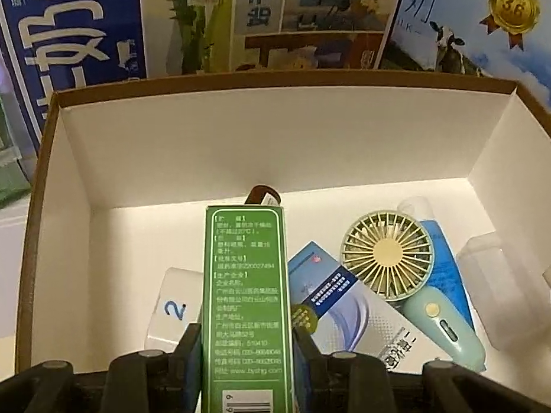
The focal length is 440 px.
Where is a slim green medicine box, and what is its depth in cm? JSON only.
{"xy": [249, 319], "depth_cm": 14.3}
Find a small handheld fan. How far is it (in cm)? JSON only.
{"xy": [402, 278], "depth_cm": 26.9}
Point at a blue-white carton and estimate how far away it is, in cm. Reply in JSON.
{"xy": [349, 314], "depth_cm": 25.1}
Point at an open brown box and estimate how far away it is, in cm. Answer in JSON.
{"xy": [65, 160], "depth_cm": 25.6}
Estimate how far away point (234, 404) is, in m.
0.129
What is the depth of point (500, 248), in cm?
33.3
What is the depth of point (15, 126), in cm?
28.8
